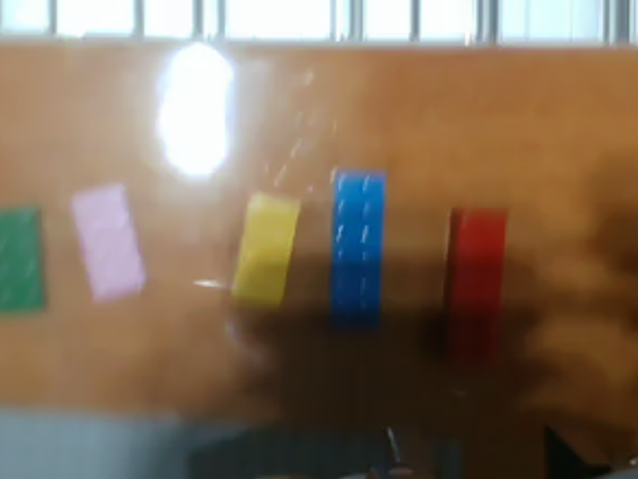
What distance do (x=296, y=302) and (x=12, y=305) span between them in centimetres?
8.9

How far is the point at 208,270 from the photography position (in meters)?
0.320

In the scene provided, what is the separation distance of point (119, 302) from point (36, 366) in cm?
3.3

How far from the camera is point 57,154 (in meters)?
0.314

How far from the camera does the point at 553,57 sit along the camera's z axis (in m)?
0.328

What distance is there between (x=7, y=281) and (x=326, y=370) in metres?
0.105

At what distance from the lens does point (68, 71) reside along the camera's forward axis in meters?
0.314

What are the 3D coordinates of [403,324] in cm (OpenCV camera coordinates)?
(2.8, 2.8, 32.7)

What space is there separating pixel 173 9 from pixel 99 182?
61 millimetres

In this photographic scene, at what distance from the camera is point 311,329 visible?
324 mm

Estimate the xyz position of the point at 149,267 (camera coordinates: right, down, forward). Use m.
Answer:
(-0.055, 0.009, 0.318)

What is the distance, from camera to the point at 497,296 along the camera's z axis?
1.072ft

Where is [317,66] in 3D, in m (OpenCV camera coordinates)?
(0.000, -0.056, 0.321)

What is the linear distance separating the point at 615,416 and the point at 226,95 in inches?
6.64

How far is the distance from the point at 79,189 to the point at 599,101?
0.570 feet

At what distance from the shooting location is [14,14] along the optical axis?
0.314 meters

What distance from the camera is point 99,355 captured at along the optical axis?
1.042 ft

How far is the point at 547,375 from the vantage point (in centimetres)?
33.3
